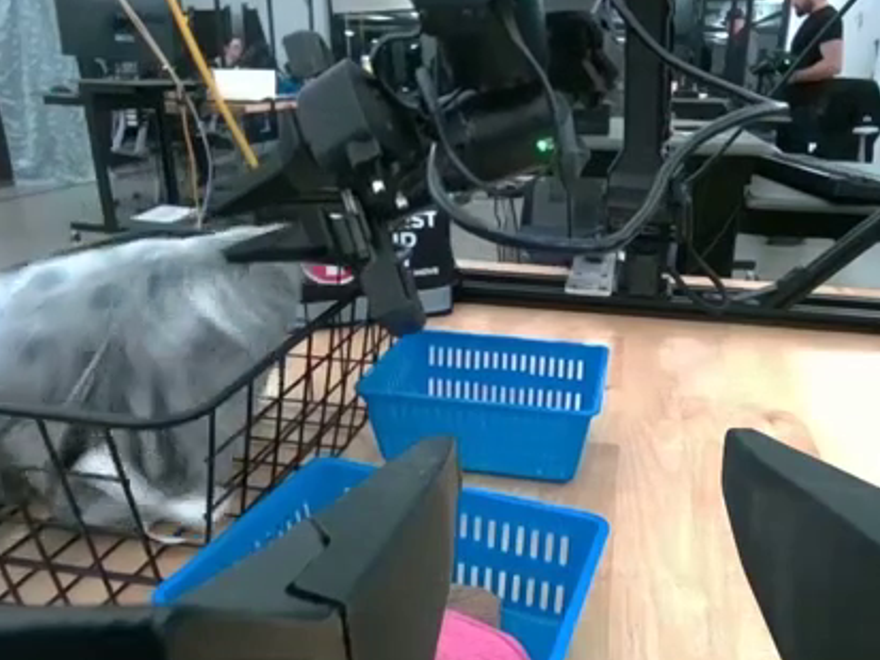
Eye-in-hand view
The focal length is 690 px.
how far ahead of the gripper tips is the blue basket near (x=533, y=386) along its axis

14.4 inches

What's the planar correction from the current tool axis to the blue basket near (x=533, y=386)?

0.3 inches left, then 6.0 inches down

